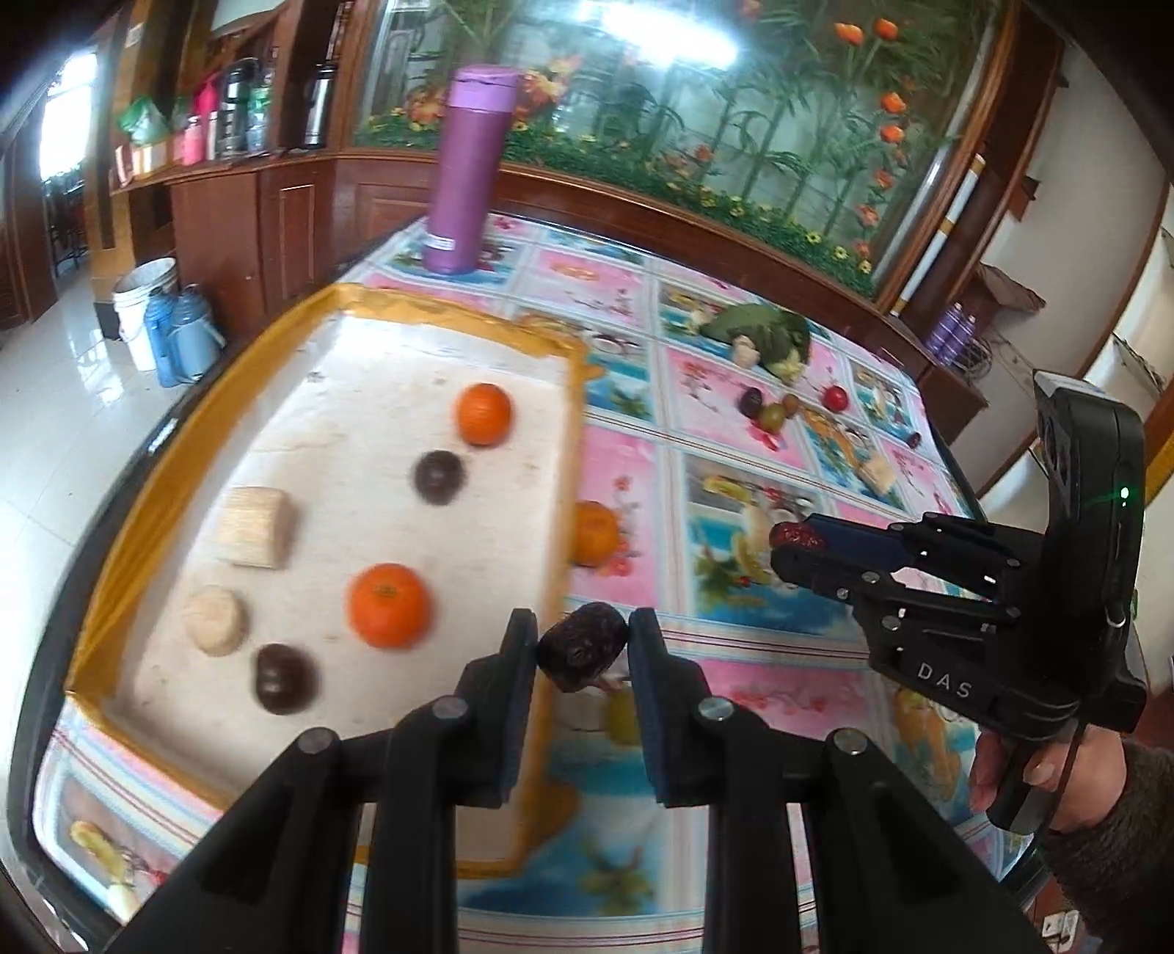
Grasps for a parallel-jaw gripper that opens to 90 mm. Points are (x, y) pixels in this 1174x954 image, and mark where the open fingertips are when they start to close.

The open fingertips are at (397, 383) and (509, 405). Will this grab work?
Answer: No

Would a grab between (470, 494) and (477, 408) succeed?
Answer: No

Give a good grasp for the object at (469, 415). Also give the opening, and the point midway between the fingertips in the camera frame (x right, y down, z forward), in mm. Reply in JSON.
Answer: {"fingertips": [[420, 416], [542, 441]], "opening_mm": 74, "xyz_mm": [-58, -45, 256]}

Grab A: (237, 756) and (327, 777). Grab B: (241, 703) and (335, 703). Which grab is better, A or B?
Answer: B

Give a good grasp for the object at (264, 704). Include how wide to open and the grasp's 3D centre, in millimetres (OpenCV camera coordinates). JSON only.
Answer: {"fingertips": [[241, 676], [336, 690]], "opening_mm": 44, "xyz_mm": [-117, 71, 142]}

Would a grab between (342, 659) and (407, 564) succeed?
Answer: Yes

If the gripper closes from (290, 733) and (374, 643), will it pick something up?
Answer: No

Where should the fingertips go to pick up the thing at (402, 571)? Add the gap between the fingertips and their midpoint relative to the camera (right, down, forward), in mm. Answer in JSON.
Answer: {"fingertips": [[326, 628], [454, 606]], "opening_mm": 57, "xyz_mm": [-79, 47, 173]}

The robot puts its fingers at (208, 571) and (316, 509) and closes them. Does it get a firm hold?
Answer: Yes

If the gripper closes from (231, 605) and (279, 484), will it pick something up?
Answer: Yes

